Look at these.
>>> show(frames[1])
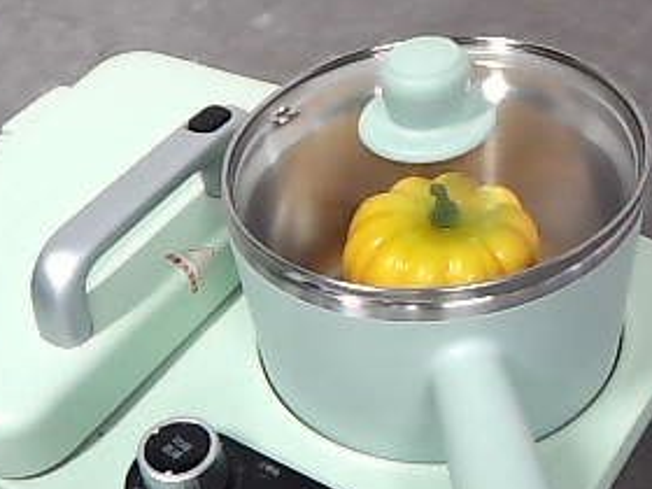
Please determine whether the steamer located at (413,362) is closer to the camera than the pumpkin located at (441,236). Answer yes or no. yes
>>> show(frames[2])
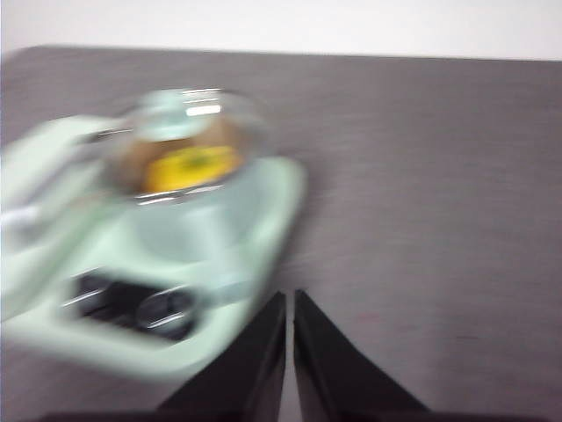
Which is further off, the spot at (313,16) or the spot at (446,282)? the spot at (313,16)
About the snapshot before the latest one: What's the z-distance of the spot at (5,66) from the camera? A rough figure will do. 79 centimeters
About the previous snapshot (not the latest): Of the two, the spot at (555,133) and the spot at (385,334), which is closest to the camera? the spot at (385,334)
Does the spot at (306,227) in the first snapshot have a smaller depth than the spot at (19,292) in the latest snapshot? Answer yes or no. no
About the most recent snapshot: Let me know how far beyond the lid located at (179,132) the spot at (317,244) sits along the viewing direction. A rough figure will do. 10 centimeters
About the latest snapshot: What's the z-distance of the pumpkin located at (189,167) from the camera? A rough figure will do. 40 centimeters
